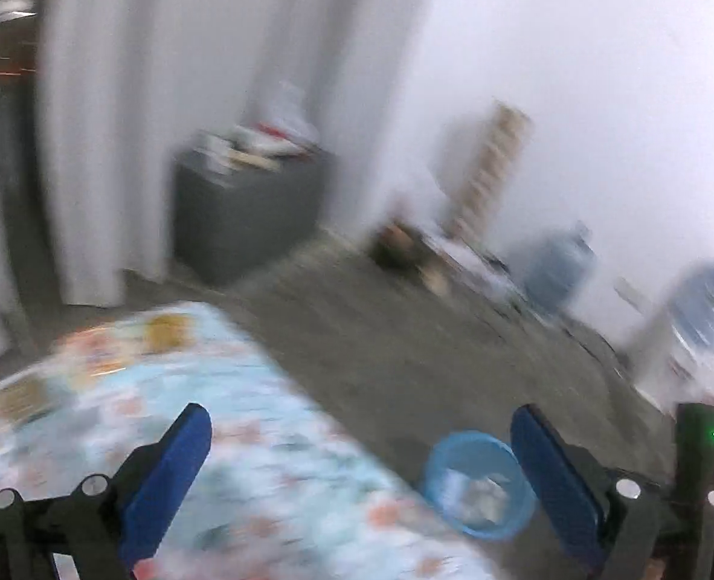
<question>Does the camera see the round blue trash basket at (476, 483) at a greater distance than pixel (304, 439)?</question>
<answer>yes</answer>
<question>Depth to pixel (130, 391), please. Answer in a sentence.</question>
<answer>From where the picture was taken, pixel (130, 391) is about 37 centimetres away.</answer>
<question>How far from the camera would you say the dark grey cabinet at (247, 209) is? Answer in a sentence.</question>
<answer>The camera sees the dark grey cabinet at (247, 209) at a depth of 116 centimetres.</answer>
<question>Along the viewing direction, how far away is pixel (125, 167)? Answer in a sentence.</question>
<answer>The camera's distance to pixel (125, 167) comes out to 98 centimetres.</answer>
<question>Report the depth value at pixel (598, 322). Answer in a sentence.</question>
<answer>The camera sees pixel (598, 322) at a depth of 165 centimetres.</answer>
<question>What's farther from the viewpoint: pixel (508, 470) or pixel (254, 113)? Answer in a sentence.</question>
<answer>As for pixel (508, 470) and pixel (254, 113), the farther away is pixel (254, 113).</answer>
